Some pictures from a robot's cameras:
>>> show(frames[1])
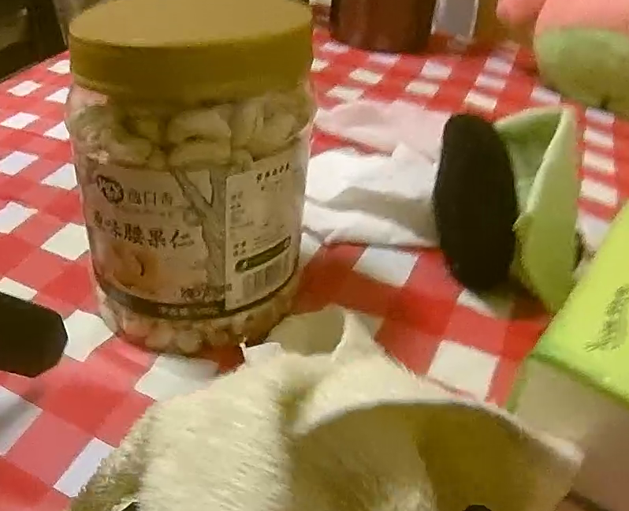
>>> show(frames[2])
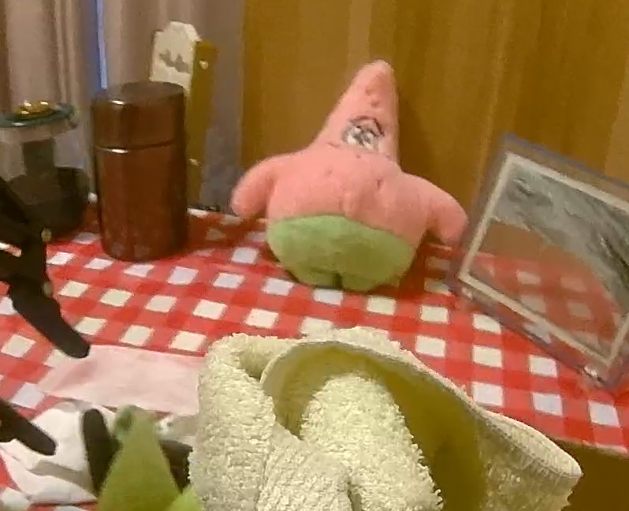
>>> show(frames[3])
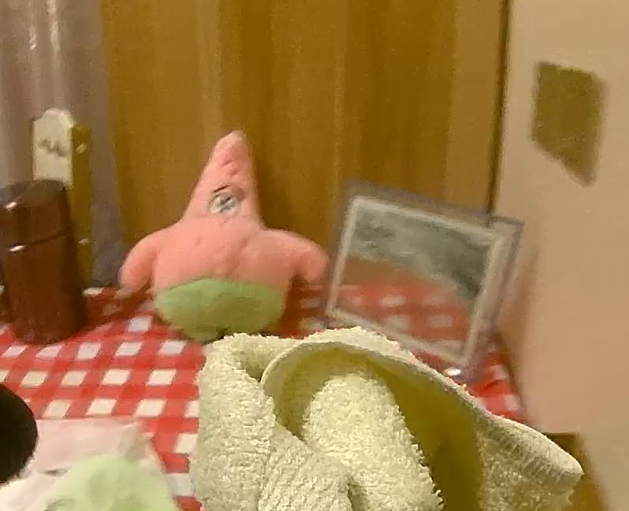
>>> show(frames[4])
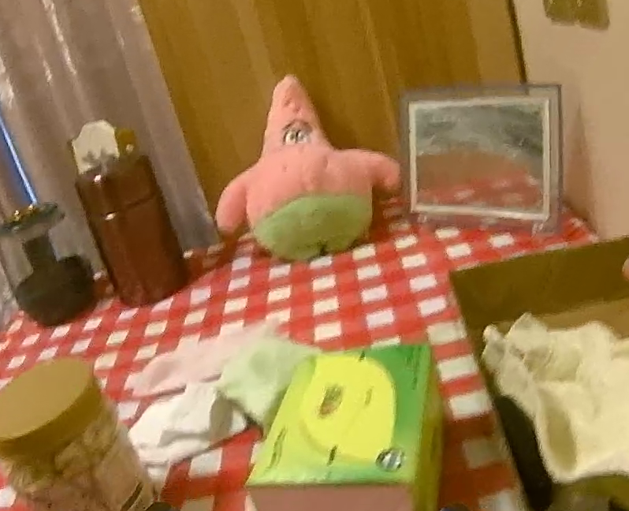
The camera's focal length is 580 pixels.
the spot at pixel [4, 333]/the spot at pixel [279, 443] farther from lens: spot at pixel [4, 333]
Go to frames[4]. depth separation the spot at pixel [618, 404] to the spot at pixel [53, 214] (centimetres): 47.5
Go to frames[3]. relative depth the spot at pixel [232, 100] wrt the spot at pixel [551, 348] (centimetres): 20.9
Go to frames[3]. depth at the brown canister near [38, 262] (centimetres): 66.2
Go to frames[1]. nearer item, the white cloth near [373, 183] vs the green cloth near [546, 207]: green cloth
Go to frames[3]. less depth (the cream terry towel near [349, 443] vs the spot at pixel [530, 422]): cream terry towel near [349, 443]
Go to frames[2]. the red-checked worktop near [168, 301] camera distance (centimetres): 58.6
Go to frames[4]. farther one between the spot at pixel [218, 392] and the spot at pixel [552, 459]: spot at pixel [218, 392]
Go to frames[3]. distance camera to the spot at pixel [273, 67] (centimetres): 70.4
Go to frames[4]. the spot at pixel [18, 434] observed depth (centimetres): 32.5
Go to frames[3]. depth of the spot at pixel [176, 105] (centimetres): 72.6
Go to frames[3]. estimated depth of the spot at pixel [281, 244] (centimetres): 68.3
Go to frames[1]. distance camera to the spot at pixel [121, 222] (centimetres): 21.2
